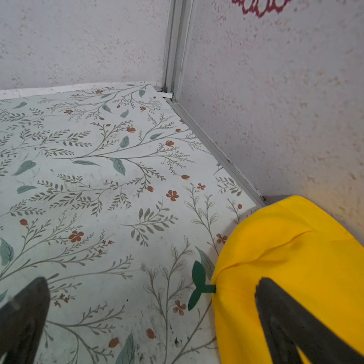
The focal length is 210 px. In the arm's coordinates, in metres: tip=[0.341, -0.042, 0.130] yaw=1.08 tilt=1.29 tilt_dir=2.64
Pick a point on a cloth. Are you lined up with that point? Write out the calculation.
Cloth: pixel (312, 247)
Where the gripper would land, going straight down: (146, 350)
Error right in the image ≈ 0.152 m
Error up in the image ≈ 0.068 m
Image right, in the arm's axes = (cos(yaw), sin(yaw)) = (cos(1.08), sin(1.08)) = (0.471, 0.882)
Image up, in the arm's axes = (-sin(yaw), cos(yaw)) = (-0.882, 0.471)
Move = error right * image right + error up * image up = 0.152 * (0.471, 0.882) + 0.068 * (-0.882, 0.471) = (0.012, 0.166) m
Target = tip + move = (0.341, -0.042) + (0.012, 0.166) = (0.353, 0.124) m
Length of the move = sqrt(0.012^2 + 0.166^2) = 0.166 m
Lined up (within 0.02 m)? 0.166 >= 0.02, so no
